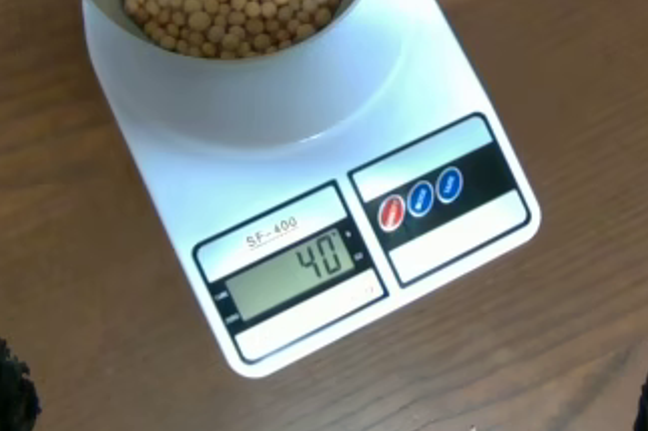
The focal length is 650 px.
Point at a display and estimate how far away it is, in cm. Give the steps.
Location: (315, 261)
Opposite edges: (235, 300), (345, 247)
Size in pixels = √((345 - 235)² + (300 - 247)²) = 122 px
Actual size ≈ 5.1 cm
Distance from the camera = focal length · actual size / size in pixels = 650 · 5.1 / 122 = 27.2 cm
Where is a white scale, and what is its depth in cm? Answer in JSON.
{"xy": [328, 223], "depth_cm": 28.1}
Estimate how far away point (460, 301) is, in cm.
29.9
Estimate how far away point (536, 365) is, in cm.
29.6
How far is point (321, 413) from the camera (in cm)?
28.5
